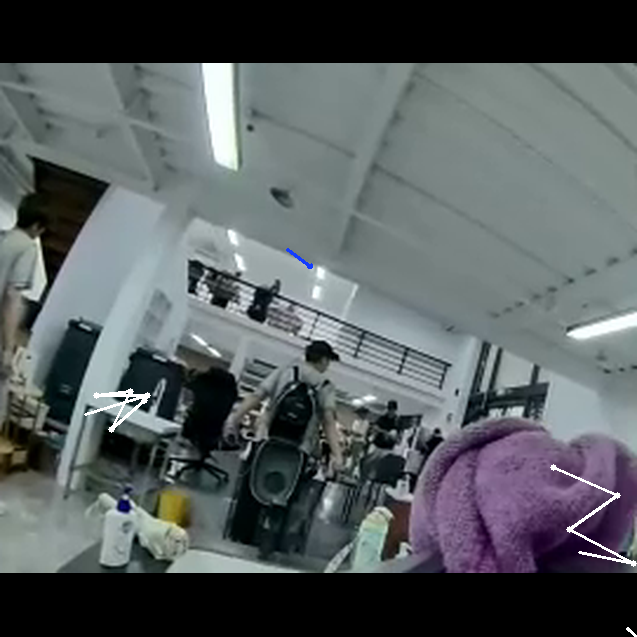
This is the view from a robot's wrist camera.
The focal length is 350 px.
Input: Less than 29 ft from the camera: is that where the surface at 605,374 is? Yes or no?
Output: yes
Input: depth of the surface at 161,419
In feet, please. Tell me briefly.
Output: The depth is 10.4 ft.
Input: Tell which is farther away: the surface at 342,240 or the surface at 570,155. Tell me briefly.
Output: I think the surface at 342,240.
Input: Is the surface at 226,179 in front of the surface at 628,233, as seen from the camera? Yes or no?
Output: no
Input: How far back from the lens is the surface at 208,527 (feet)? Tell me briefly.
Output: Depth: 9.8 ft.
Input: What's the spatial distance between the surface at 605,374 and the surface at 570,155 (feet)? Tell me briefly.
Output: Estimated: 11.7 ft.
